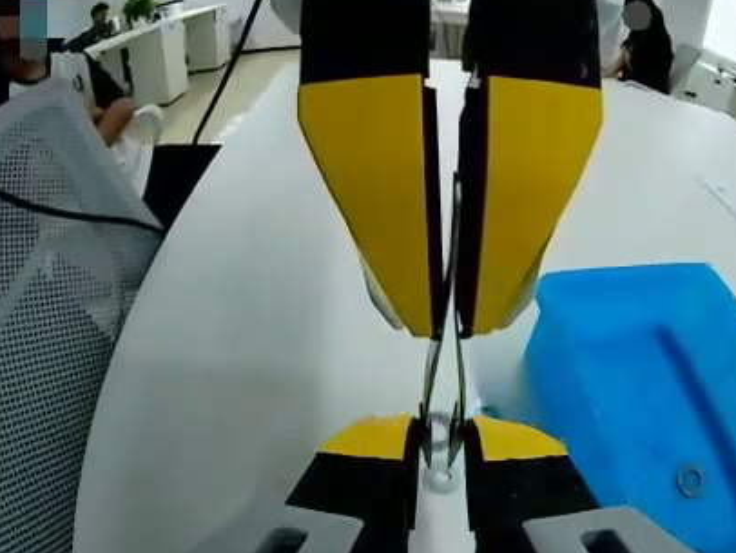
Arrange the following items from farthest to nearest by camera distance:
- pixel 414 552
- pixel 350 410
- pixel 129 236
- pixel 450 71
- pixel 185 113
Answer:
pixel 185 113 > pixel 450 71 > pixel 129 236 > pixel 350 410 > pixel 414 552

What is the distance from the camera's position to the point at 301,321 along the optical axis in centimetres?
21.3

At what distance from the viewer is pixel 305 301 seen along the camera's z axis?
0.224m

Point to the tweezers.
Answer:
(430, 381)

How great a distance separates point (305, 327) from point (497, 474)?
5.98 inches

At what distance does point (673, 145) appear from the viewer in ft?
1.354

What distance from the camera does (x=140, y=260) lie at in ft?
0.814

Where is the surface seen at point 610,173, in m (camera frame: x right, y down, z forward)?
(0.253, -0.109, 0.337)

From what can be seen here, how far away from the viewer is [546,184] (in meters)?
0.057

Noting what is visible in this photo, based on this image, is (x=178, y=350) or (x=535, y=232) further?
(x=178, y=350)

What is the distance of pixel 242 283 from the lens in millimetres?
235

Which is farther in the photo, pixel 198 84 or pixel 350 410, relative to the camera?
pixel 198 84

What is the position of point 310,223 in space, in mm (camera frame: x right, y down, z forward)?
(-42, -38, 278)

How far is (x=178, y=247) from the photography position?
0.262 metres

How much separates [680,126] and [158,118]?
4.108ft

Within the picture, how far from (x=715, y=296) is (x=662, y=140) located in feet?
1.412

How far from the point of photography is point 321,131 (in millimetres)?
58

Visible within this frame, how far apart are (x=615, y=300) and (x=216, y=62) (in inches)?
170.20

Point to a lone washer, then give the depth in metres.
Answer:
(689, 483), 0.116 metres
